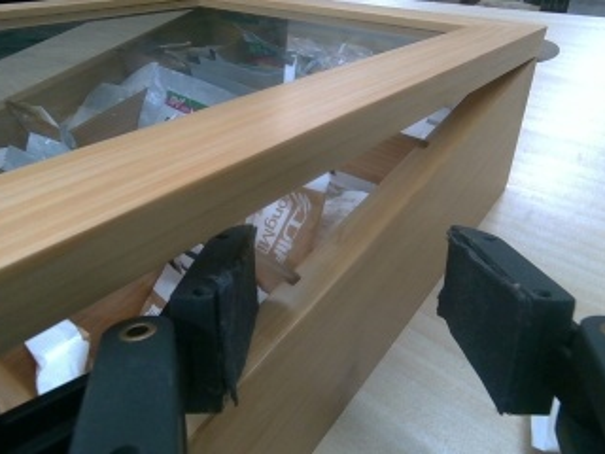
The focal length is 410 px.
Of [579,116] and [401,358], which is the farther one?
[579,116]

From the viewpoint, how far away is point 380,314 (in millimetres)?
146

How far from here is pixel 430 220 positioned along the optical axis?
0.480 ft

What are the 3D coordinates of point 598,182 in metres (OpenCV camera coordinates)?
(0.162, -0.024, 0.219)

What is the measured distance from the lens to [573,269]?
0.605 ft

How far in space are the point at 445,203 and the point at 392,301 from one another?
0.133 feet

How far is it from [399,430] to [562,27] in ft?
1.234

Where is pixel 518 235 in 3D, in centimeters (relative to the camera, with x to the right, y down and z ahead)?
(10.9, 0.4, 20.3)

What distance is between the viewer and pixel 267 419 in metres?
0.093

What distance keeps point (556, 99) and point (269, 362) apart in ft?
0.962

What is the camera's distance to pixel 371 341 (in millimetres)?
149

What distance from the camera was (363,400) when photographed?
16.0 cm

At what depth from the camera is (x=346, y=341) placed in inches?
4.84

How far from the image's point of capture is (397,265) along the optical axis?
0.454 feet

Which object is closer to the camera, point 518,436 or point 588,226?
point 518,436

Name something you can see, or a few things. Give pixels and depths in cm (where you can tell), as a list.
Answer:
- box wall (403, 218): 12.6 cm
- lid (197, 122)

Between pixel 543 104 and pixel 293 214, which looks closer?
pixel 293 214

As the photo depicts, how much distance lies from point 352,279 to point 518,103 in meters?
0.127
